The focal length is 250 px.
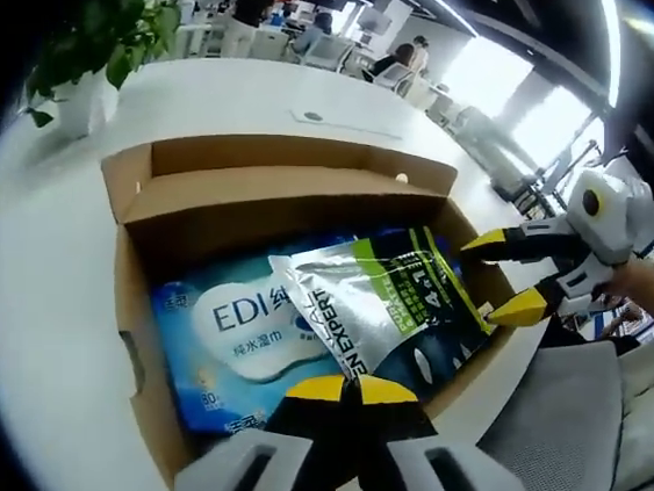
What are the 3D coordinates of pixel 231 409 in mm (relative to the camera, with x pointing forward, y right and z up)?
(115, -61, -96)

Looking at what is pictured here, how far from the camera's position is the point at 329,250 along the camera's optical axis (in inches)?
6.29

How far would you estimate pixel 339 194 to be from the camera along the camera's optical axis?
0.571 ft

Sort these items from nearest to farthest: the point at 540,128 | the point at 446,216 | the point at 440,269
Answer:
1. the point at 440,269
2. the point at 446,216
3. the point at 540,128

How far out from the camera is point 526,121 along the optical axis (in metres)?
2.748

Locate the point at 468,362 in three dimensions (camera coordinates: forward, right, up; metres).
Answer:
(0.145, 0.104, -0.087)

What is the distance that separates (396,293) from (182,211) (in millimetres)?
144

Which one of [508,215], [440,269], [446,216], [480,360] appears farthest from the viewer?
[508,215]

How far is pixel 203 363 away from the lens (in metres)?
0.124

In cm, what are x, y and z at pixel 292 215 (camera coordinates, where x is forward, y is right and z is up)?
(16.9, -2.4, 2.1)

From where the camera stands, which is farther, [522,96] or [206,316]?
[522,96]

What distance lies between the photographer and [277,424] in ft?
0.208

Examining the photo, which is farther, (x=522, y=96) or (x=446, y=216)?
(x=522, y=96)

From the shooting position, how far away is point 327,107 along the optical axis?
53.6 cm

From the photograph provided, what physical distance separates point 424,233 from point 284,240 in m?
0.126

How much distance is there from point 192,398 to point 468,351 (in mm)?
193

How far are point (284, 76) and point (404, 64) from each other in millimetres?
2429

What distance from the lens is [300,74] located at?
0.694 m

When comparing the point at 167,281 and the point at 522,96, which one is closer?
the point at 167,281

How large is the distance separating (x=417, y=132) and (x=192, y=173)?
682 mm

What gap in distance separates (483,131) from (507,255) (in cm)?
339.0

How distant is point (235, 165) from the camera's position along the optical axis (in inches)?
10.33

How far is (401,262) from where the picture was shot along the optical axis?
17.8cm
